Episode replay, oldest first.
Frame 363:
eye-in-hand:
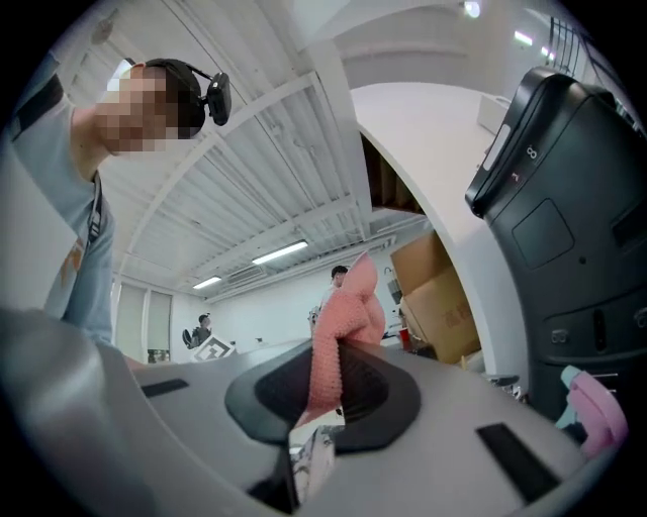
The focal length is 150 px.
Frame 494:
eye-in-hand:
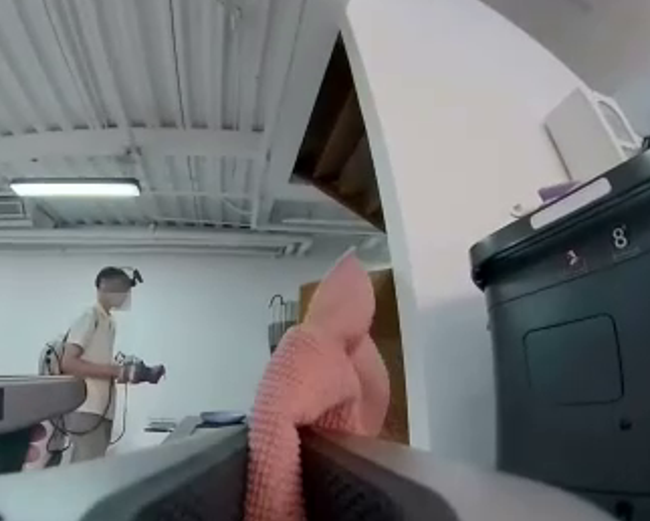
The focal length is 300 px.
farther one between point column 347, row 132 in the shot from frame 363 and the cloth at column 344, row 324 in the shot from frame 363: point column 347, row 132 in the shot from frame 363
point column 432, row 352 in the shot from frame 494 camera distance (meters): 0.73
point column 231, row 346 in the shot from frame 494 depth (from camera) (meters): 3.17
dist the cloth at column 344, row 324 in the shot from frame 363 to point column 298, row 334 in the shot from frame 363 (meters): 3.78
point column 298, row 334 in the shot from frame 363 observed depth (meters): 3.42
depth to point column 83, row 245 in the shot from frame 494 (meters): 2.93
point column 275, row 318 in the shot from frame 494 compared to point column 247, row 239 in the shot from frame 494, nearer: point column 275, row 318 in the shot from frame 494
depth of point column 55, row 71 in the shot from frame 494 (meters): 1.38
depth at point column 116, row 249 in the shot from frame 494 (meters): 3.11
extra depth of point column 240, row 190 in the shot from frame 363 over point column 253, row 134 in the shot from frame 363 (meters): 0.58
